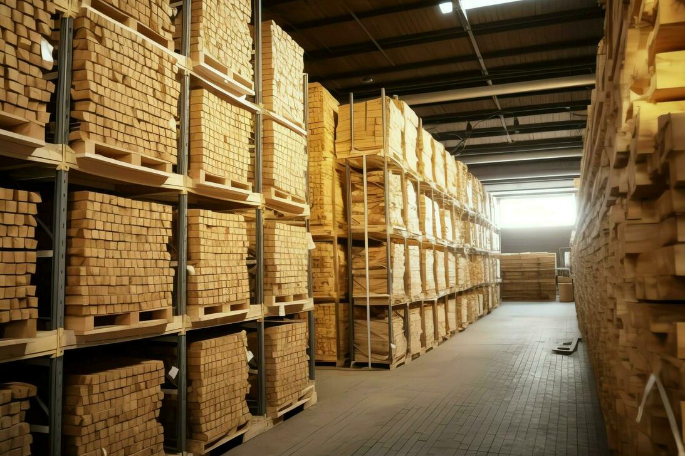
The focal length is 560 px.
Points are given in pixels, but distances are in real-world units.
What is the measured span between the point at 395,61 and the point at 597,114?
8.74 m

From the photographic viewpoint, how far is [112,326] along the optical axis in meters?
4.21

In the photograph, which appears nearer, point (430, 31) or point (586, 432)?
point (586, 432)

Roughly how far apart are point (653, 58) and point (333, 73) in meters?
12.6

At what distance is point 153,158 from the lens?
15.4 feet

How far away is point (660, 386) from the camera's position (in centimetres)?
235

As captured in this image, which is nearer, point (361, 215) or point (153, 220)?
point (153, 220)

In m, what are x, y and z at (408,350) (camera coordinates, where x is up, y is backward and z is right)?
(-2.48, -11.40, 1.31)

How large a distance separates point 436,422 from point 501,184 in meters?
27.7

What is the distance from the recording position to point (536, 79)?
15.0 meters

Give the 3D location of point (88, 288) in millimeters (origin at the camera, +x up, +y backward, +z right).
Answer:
(-446, -3972, -1872)

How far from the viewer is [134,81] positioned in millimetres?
4470

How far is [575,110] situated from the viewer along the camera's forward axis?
736 inches

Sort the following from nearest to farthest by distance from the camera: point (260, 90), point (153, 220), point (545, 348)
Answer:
point (153, 220) → point (260, 90) → point (545, 348)

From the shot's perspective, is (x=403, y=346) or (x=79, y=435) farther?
(x=403, y=346)

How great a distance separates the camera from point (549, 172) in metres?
26.6

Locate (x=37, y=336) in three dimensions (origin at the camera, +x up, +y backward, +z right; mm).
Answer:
(-730, -3610, -2055)

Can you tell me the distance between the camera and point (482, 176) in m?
28.9

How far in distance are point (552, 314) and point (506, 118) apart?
769 centimetres

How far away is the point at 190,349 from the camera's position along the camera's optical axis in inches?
209

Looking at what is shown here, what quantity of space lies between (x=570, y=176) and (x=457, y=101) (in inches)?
535

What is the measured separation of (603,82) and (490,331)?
12460 millimetres

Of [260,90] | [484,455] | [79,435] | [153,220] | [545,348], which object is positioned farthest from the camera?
[545,348]
